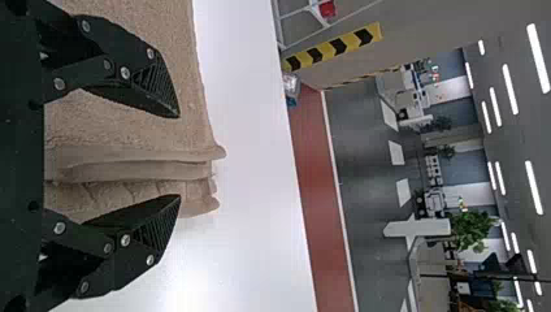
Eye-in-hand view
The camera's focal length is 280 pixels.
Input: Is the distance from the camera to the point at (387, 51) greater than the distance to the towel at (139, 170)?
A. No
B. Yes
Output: B
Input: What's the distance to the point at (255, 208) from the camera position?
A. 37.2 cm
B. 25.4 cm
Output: A
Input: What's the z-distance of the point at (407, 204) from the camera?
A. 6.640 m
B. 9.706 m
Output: A
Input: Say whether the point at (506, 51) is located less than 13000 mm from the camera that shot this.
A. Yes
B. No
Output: A
